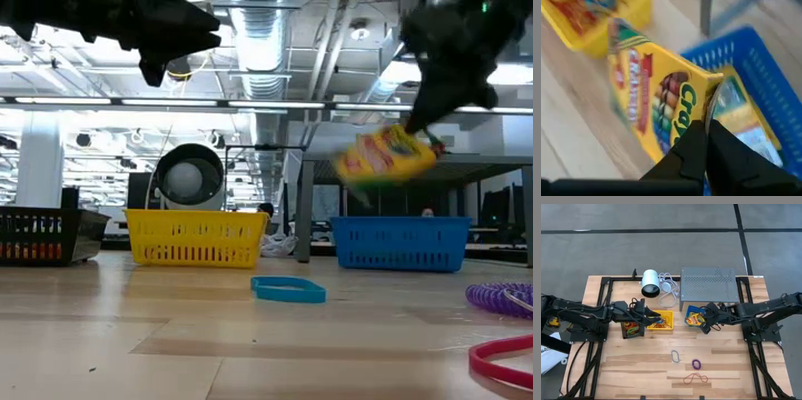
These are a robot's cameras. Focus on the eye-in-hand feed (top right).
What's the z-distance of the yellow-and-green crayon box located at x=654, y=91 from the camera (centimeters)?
Around 13.4 cm.
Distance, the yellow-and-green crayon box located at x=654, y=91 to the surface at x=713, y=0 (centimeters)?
Around 22.8 cm.
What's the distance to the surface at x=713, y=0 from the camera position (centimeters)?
Around 31.5 cm.
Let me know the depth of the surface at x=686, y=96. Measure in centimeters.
Around 11.3 cm.
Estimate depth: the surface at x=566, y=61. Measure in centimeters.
Around 31.5 cm.
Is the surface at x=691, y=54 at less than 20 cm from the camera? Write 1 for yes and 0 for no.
0
